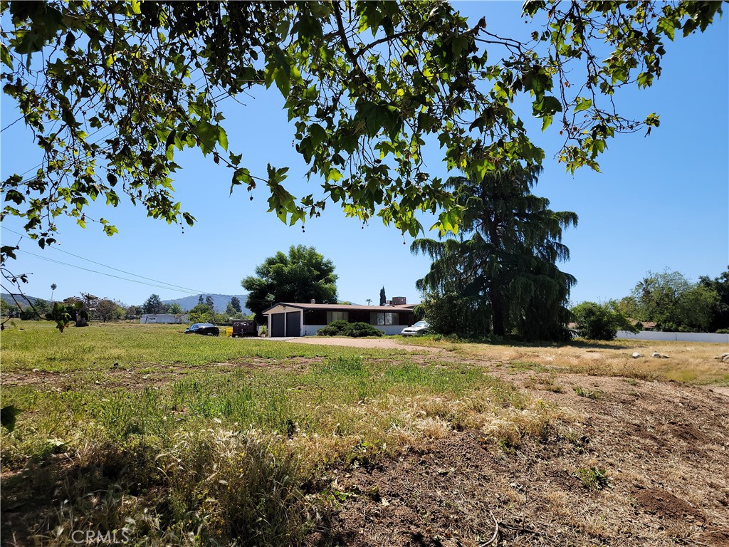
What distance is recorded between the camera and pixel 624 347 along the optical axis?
2006 centimetres

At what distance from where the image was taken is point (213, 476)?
7.57 feet

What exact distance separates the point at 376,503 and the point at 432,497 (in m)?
0.43

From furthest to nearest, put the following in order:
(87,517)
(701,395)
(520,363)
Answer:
(520,363), (701,395), (87,517)

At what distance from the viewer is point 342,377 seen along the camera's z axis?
22.1 ft

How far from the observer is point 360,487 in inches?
108

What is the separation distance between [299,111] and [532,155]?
2024 mm

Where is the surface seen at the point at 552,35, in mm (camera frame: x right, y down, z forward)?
(1684, -2132, 3324)

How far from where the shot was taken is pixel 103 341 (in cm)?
1516

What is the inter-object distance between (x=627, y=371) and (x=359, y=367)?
622 cm

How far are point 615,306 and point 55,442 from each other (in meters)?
39.5

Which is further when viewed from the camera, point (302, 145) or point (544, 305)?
point (544, 305)

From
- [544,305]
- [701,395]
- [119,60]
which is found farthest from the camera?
[544,305]

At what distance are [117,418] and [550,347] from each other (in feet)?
64.7

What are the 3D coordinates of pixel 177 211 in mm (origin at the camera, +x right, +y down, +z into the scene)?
(-2336, -779, 4629)

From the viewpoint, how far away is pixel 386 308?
41.2 metres

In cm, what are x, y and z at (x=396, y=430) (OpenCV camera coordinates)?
(30, 151, 355)

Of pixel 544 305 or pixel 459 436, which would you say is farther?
pixel 544 305

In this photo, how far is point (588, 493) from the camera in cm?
315

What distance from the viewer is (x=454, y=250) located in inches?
966

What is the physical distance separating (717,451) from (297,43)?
6.30m

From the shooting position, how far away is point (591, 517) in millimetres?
2797

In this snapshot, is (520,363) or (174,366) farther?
(520,363)
